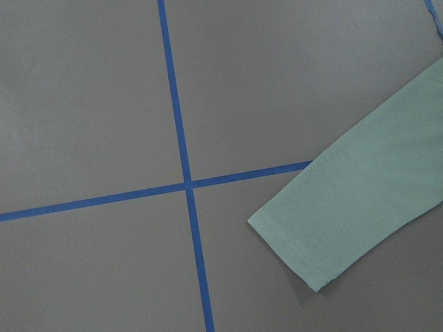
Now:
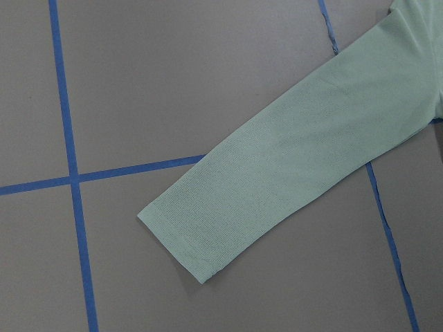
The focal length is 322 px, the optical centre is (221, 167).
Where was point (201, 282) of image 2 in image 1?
[316, 290]
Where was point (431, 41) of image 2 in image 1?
out of view
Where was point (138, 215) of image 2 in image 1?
[248, 220]
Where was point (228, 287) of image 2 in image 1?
[342, 297]
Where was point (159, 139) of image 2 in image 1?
[265, 146]
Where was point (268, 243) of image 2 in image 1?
[383, 253]
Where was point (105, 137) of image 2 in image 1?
[215, 145]
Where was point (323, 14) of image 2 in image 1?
[429, 11]
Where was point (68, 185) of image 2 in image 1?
[183, 191]
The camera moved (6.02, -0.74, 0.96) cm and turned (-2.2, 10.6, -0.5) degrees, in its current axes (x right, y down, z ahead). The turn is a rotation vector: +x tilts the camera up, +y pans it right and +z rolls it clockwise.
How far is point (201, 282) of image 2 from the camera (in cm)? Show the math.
Same point in image 1: (316, 290)
Lens distortion: small
Without the rotation = (316, 290) rotated by (2.2, -10.6, 0.5) degrees = (252, 272)
Disparity in x = 252 - 201 = 51 px
Pixels from centre = 252 - 221 = 31 px
Depth = (focal length * move right - pixels from centre * move ahead) / disparity = (322 * 6.02 - 31 * 0.96) / 51 = (1938.44 - 29.76) / 51 = 1908.68 / 51 = 37.4 cm
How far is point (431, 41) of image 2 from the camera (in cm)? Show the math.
Same point in image 1: out of view, so can't triangulate
Depth ~ 54.1 cm
